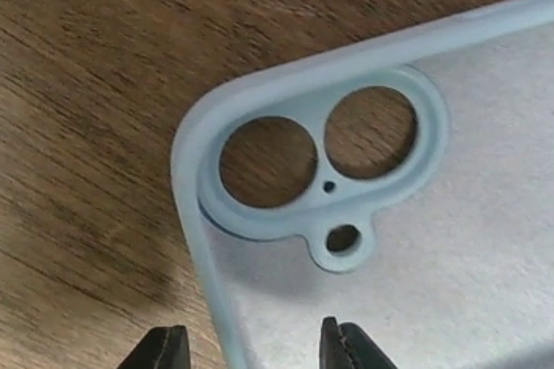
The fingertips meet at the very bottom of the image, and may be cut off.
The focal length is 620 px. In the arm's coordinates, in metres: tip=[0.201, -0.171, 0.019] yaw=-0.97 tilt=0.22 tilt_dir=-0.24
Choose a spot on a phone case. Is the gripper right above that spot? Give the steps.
Phone case: pixel (546, 261)
Going straight down, the gripper lands at: (242, 313)
Error right in the picture ≈ 0.059 m
Error up in the picture ≈ 0.005 m
Picture right, in the arm's axes = (cos(yaw), sin(yaw)) = (cos(-0.97), sin(-0.97)) = (0.565, -0.825)
Picture up, in the arm's axes = (-sin(yaw), cos(yaw)) = (0.825, 0.565)
Move = error right × picture right + error up × picture up = 0.059 × (0.565, -0.825) + 0.005 × (0.825, 0.565) = (0.037, -0.046) m
New position = tip + move = (0.201, -0.171) + (0.037, -0.046) = (0.238, -0.217) m
Length of the move = √(0.037² + (-0.046)²) = 0.059 m
Lined up (within 0.02 m)? 0.059 ≥ 0.02, so no
